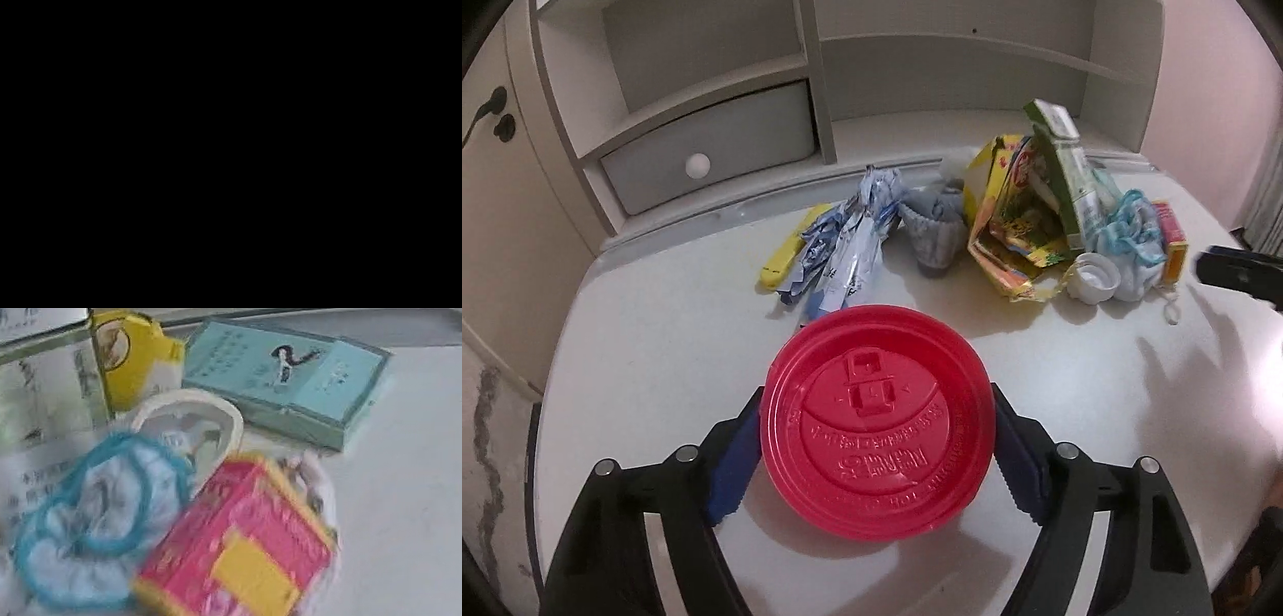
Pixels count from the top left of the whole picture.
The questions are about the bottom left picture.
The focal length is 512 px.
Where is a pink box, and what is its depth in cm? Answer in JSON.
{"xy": [242, 558], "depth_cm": 13.8}
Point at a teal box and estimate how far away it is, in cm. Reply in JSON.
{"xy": [291, 375], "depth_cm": 21.6}
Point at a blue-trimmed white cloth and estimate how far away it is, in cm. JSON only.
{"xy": [93, 532], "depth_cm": 15.2}
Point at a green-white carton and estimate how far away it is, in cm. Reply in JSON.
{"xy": [26, 400], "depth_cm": 17.5}
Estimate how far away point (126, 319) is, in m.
0.193
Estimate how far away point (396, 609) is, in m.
0.157
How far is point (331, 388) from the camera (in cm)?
20.5
